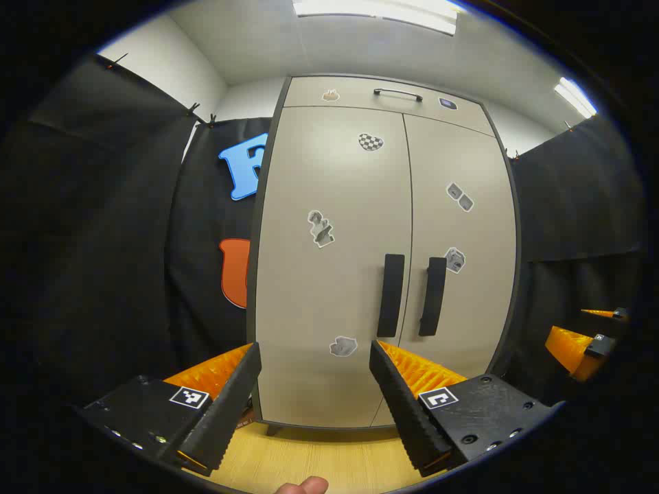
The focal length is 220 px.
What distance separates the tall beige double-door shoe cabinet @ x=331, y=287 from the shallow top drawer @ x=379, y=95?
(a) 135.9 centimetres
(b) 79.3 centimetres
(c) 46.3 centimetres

c

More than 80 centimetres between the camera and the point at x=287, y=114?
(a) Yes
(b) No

b

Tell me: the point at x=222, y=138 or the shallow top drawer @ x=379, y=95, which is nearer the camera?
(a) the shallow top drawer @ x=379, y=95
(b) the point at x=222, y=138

a

